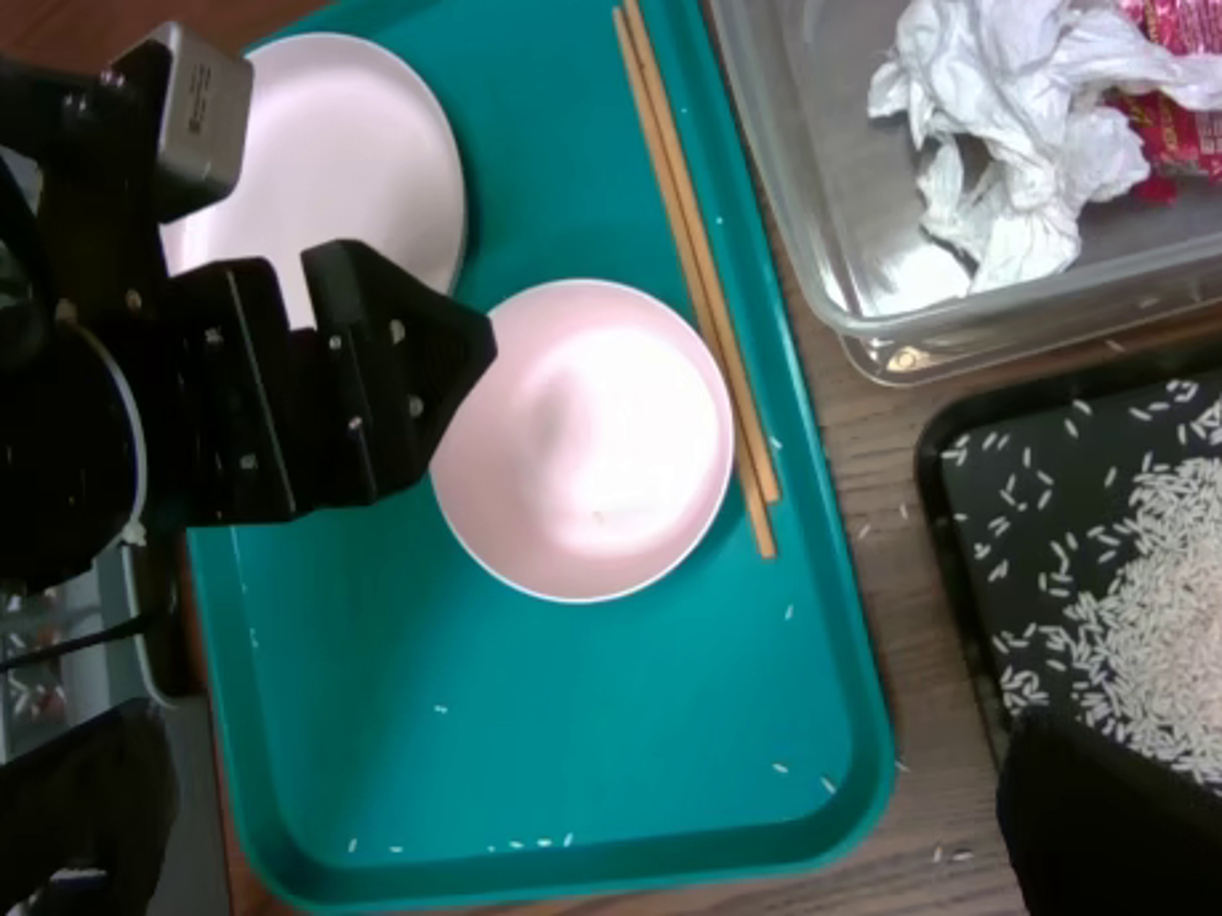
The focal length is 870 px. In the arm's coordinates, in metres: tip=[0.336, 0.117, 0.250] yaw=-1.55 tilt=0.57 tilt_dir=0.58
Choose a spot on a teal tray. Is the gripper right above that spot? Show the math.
Teal tray: pixel (499, 744)
Going straight down, the gripper lands at: (800, 552)
Offset right in the image ≈ -0.129 m
Offset up in the image ≈ -0.088 m
Image right, in the arm's axes = (cos(yaw), sin(yaw)) = (cos(-1.55), sin(-1.55)) = (0.021, -1.000)
Image up, in the arm's axes = (-sin(yaw), cos(yaw)) = (1.000, 0.021)
Move = offset right × image right + offset up × image up = -0.129 × (0.021, -1.000) + (-0.088) × (1.000, 0.021) = (-0.091, 0.127) m
Goal = tip + move = (0.336, 0.117) + (-0.091, 0.127) = (0.245, 0.244) m
Length of the move = √((-0.091)² + 0.127²) = 0.156 m
Lined up (within 0.02 m)? 0.156 ≥ 0.02, so no
